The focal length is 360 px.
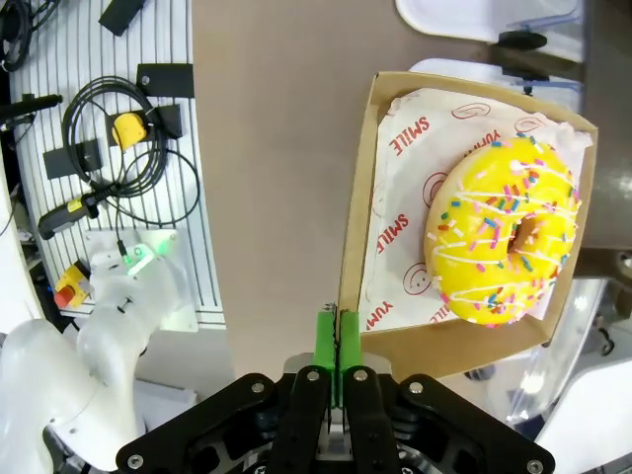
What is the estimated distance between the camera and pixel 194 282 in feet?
2.27

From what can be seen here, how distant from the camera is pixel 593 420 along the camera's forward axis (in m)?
0.71

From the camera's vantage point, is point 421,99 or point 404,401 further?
point 421,99

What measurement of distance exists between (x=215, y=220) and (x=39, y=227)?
466mm

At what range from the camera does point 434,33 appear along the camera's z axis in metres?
0.35

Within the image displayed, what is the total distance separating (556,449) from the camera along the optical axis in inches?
29.73

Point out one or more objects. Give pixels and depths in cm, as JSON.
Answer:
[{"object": "brown cardboard box", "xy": [395, 341], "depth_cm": 18.8}, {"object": "yellow sprinkled donut", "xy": [503, 232], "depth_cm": 14.3}]

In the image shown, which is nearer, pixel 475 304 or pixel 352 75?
pixel 475 304

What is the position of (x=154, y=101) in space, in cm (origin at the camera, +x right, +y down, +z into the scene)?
(-27.8, -24.6, 54.1)

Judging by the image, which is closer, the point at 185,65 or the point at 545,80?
the point at 545,80

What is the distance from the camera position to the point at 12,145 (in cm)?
56.7

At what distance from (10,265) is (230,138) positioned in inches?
25.77

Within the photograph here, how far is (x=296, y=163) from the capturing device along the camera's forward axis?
0.45 m

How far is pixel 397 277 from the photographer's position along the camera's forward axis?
0.18m

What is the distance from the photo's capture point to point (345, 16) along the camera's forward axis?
0.37 metres

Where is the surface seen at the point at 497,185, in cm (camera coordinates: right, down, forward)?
(7.6, -2.5, 13.7)

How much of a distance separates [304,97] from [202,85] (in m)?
0.13

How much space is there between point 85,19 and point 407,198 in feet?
2.31
